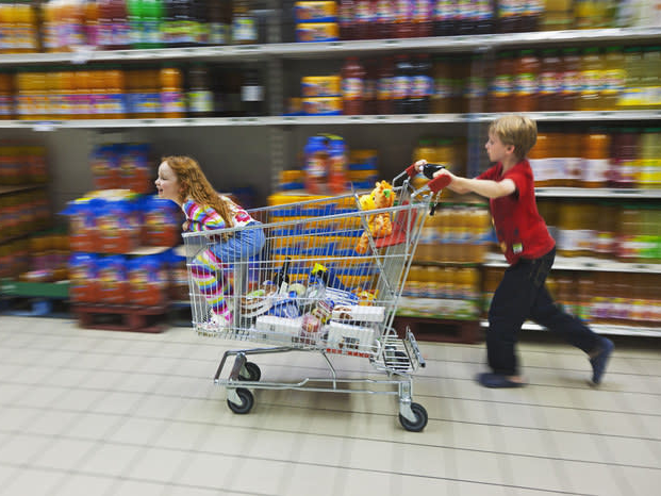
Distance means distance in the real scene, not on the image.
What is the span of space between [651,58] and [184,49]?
9.39ft

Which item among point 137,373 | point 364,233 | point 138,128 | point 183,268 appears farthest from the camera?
point 138,128

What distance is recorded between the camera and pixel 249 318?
2852 millimetres

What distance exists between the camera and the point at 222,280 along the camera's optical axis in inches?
108

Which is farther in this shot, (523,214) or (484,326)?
(484,326)

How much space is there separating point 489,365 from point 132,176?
2.72 meters

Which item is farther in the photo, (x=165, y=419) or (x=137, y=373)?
(x=137, y=373)

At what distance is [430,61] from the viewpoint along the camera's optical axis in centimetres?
364

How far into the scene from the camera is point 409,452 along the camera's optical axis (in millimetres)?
2527

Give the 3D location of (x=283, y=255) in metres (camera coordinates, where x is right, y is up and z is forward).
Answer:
(-0.26, -0.05, 3.22)

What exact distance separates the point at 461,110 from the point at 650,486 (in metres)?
2.34

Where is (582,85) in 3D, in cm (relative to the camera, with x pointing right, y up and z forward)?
(151, 97, 346)

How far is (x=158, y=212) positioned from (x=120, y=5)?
4.60ft

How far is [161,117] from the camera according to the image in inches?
154

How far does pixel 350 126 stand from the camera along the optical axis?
4455mm

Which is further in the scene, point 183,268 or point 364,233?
point 183,268

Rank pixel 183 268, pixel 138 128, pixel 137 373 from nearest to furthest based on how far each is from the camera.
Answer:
pixel 137 373 < pixel 183 268 < pixel 138 128

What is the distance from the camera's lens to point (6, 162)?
15.1 feet

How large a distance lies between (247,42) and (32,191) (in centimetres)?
232

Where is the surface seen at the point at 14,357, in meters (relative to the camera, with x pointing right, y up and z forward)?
(-1.98, -0.68, 3.54)

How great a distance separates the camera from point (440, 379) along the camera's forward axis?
10.6ft

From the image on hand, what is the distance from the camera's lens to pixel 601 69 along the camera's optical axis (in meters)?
3.45

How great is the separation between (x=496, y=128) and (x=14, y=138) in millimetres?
4209
